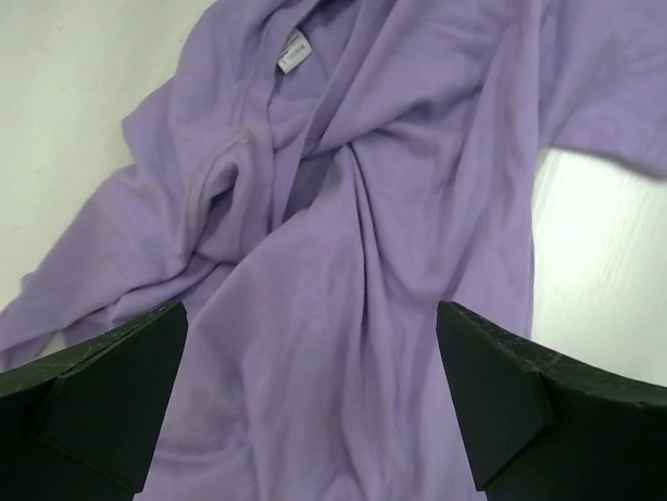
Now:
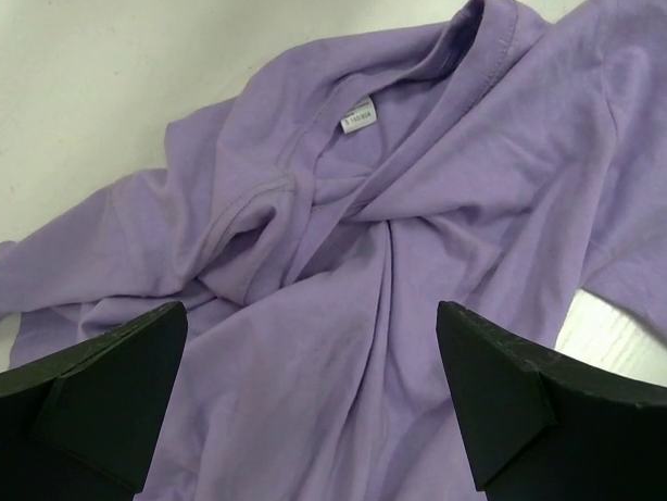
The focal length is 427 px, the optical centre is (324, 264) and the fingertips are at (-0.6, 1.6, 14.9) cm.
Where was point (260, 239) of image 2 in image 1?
[233, 196]
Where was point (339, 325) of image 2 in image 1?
[329, 252]
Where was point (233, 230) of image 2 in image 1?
[206, 197]
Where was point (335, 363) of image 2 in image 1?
[336, 286]
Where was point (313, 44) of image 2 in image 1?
out of view
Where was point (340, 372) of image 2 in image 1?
[343, 293]
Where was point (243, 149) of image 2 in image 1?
[195, 120]
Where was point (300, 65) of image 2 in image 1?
[224, 21]
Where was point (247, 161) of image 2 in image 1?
[201, 130]
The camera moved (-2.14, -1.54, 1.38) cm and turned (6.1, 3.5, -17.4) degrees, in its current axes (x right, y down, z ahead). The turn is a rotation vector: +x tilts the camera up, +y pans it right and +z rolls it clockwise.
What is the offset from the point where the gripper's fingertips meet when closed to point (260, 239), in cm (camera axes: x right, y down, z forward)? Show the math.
Match in image 1: (233, 196)
Lens distortion: small
Corrected for the turn = (233, 196) rotated by (-6.1, -3.5, 17.4) degrees = (225, 213)
Shift in x = 225 - 260 = -35 px
Pixels from centre = 225 - 324 = -99 px
Depth = (focal length * move right - pixels from centre * move ahead) / shift = (427 * (-2.14) - (-99) * 1.38) / (-35) = (-913.78 - (-136.62)) / (-35) = -777.16 / (-35) = 22.2 cm
Right of the camera = (x - centre x) * depth / focal length = (260 - 324) * 22.2 / 427 = -3.3 cm
Down from the camera = (y - centre y) * depth / focal length = (239 - 264) * 22.2 / 427 = -1.3 cm
Offset = (right, down, depth) - fingertips = (-3.3, -1.3, 22.2) - (-0.6, 1.6, 14.9) = (-2.7, -2.9, 7.3) cm
Would closing now pinch that exact spot? no
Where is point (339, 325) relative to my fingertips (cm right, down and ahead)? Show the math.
Match in image 1: (329, 252)
Lens distortion: small
Corrected for the turn = (329, 252) rotated by (-6.1, -3.5, 17.4) degrees = (300, 295)
Shift in x = 300 - 339 = -39 px
Pixels from centre = 300 - 324 = -24 px
Depth = (focal length * move right - pixels from centre * move ahead) / shift = (427 * (-2.14) - (-24) * 1.38) / (-39) = (-913.78 - (-33.12)) / (-39) = -880.66 / (-39) = 22.6 cm
Right of the camera = (x - centre x) * depth / focal length = (339 - 324) * 22.6 / 427 = 0.8 cm
Down from the camera = (y - centre y) * depth / focal length = (325 - 264) * 22.6 / 427 = 3.2 cm
Offset = (right, down, depth) - fingertips = (0.8, 3.2, 22.6) - (-0.6, 1.6, 14.9) = (1.4, 1.6, 7.7) cm
Would closing now pinch that exact spot? no
